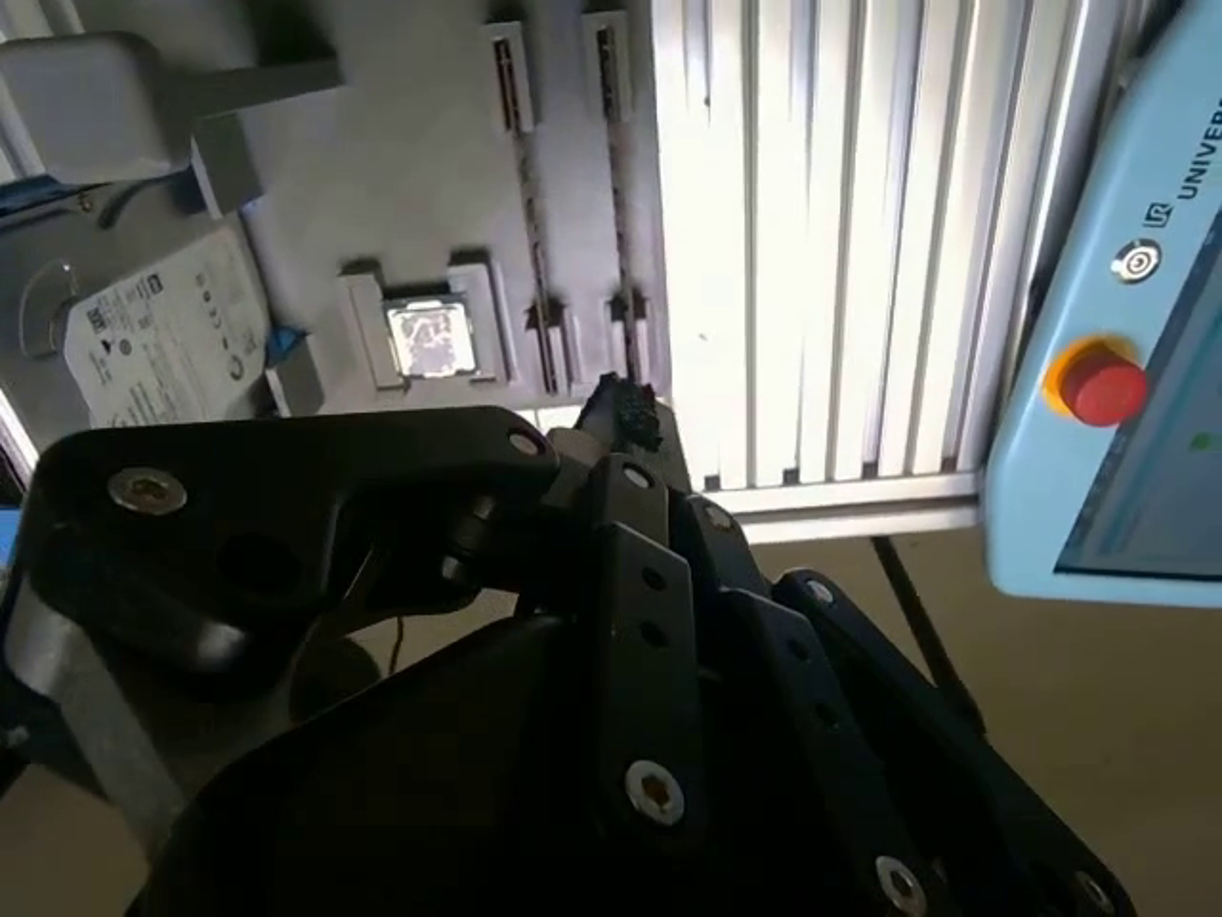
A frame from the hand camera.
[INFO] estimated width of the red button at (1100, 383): 1.3 inches.
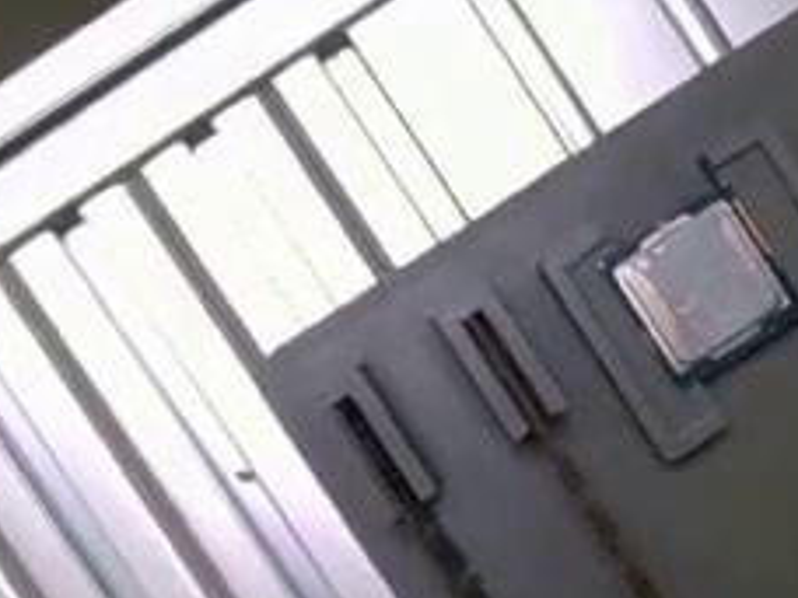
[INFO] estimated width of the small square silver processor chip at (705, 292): 1.3 inches.
